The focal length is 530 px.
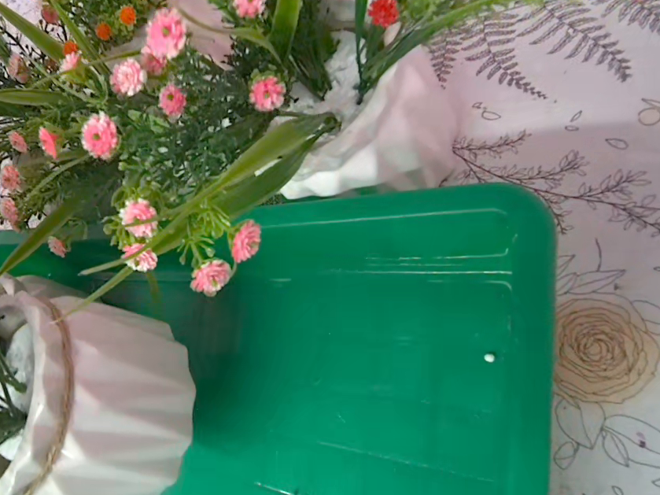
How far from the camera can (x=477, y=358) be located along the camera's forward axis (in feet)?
0.85

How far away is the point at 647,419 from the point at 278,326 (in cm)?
15.9

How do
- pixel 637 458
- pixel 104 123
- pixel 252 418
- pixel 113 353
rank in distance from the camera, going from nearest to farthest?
pixel 104 123, pixel 113 353, pixel 637 458, pixel 252 418

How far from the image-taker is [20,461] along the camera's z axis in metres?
0.16

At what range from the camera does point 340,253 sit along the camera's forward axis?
0.28 metres

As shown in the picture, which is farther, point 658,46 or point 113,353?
point 658,46

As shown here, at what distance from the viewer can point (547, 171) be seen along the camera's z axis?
0.897 feet

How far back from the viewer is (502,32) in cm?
30.2

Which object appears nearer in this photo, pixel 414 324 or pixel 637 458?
pixel 637 458

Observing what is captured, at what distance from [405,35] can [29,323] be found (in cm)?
16.8

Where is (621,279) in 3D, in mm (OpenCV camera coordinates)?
(109, 13, 249)

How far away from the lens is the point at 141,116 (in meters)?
0.18

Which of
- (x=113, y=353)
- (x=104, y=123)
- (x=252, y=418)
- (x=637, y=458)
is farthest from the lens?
(x=252, y=418)

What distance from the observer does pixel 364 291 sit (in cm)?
28.9

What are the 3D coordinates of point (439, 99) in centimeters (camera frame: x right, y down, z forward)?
(4.5, -6.3, 26.7)

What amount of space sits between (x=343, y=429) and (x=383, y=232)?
96 mm

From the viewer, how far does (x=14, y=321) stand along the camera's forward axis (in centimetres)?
18.9

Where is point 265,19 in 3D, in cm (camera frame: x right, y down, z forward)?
(-2.3, -7.3, 18.5)

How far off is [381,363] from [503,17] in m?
0.17

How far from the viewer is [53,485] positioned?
6.83 inches

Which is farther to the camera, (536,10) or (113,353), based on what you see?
(536,10)

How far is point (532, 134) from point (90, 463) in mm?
238

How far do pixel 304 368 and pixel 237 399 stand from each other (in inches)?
1.76
